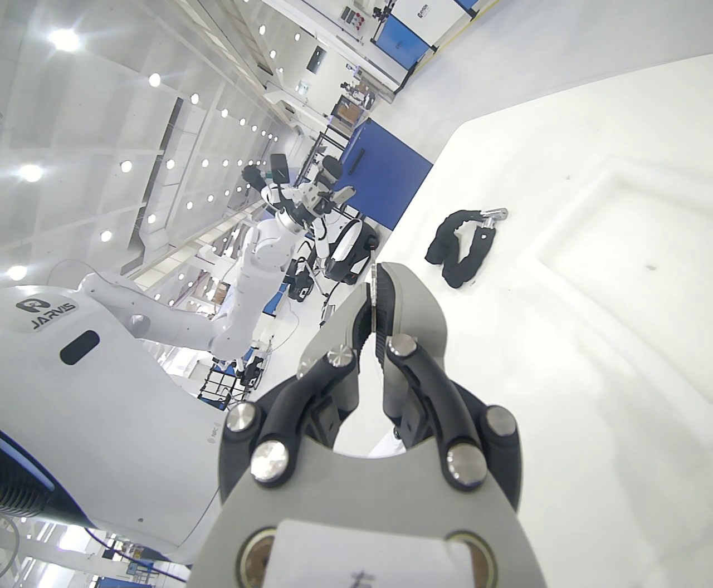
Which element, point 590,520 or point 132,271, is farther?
point 132,271

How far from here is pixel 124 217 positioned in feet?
14.591

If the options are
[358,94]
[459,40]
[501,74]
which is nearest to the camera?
[501,74]

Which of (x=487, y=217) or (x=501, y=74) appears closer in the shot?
(x=487, y=217)

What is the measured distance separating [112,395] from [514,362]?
22.09 inches

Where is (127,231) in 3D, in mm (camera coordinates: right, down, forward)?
(-4312, -945, 4645)

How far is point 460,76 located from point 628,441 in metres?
3.642

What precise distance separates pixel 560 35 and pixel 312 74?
6257 mm

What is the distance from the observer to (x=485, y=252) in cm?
45.2

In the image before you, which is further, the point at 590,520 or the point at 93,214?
the point at 93,214

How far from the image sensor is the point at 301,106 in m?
6.270

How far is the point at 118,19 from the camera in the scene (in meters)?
2.808

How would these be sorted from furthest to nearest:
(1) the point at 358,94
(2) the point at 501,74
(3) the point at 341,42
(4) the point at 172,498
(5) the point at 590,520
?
(1) the point at 358,94 → (3) the point at 341,42 → (2) the point at 501,74 → (4) the point at 172,498 → (5) the point at 590,520

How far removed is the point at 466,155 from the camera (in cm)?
67.2

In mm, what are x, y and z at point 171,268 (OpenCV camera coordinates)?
(-4088, -302, 5562)

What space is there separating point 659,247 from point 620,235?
0.044 metres

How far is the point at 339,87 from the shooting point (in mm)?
6355

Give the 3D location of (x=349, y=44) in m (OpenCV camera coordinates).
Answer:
(-0.241, -4.589, 4.920)

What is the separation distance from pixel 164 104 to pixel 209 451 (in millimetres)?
5870

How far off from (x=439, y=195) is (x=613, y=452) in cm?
62.9

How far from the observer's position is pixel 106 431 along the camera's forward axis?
0.338 metres

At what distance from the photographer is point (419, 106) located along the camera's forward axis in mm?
3724

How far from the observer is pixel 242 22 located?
4.712 meters
